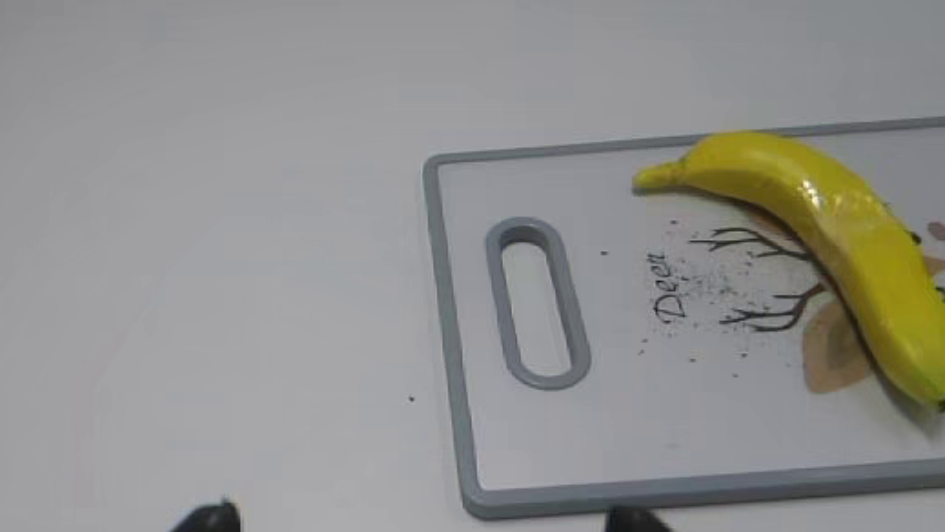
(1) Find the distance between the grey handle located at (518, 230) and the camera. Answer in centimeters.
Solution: 46.5
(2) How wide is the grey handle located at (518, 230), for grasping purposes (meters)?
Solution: 0.038
